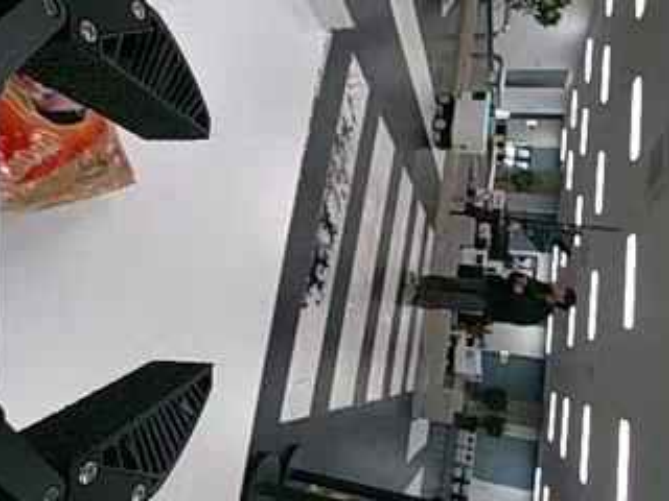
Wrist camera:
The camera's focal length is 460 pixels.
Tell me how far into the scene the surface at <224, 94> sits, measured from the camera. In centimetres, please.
50.8
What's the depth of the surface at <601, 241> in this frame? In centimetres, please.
779.9
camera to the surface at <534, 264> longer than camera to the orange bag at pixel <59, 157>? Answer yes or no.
yes
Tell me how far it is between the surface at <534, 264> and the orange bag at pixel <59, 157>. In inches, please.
495.7
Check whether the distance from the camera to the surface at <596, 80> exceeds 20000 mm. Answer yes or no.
no
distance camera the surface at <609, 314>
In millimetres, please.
6750
